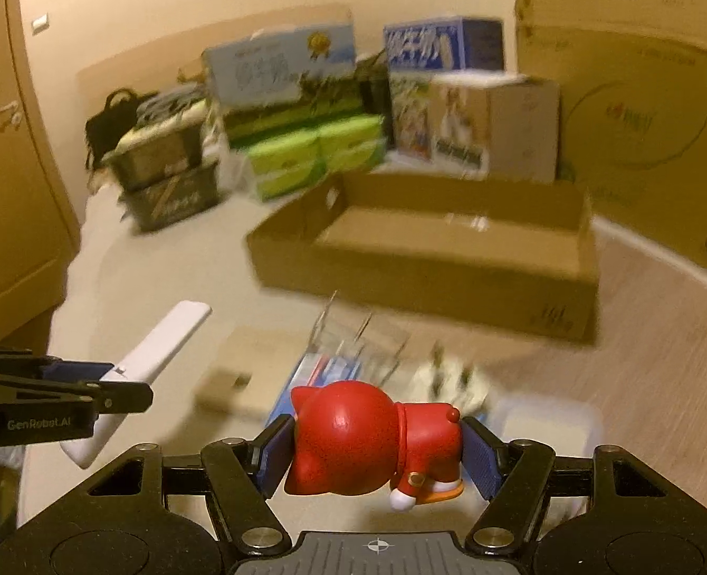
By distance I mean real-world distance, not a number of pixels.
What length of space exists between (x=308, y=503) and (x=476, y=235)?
359mm

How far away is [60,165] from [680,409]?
2022 mm

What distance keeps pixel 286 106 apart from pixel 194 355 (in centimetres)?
50.5

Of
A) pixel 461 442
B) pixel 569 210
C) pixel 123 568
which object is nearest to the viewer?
pixel 123 568

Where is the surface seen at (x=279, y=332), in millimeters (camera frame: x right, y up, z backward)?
(-67, -40, -348)

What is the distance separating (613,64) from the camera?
0.351 meters

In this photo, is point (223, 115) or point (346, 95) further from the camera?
point (346, 95)

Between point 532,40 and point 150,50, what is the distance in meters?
1.585

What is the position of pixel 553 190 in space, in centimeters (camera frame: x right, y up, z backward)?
(23.7, 12.2, -42.3)

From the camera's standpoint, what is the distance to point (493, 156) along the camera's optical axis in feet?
1.498

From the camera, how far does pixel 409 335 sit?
335mm

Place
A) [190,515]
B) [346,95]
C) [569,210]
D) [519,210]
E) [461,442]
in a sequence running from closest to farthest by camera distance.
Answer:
[461,442] < [190,515] < [569,210] < [519,210] < [346,95]

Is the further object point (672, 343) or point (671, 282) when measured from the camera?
point (671, 282)

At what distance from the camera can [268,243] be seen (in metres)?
0.383

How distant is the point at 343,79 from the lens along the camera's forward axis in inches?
27.02

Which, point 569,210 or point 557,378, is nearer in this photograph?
point 557,378

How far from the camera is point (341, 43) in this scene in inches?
25.48

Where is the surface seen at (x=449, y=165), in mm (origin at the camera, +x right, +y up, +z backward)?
(135, 179, -540)

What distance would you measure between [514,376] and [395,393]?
93mm

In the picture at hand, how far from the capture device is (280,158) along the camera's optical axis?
2.109 feet

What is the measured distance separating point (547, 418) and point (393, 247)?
1.007 ft

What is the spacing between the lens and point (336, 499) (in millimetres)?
219

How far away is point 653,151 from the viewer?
357 millimetres
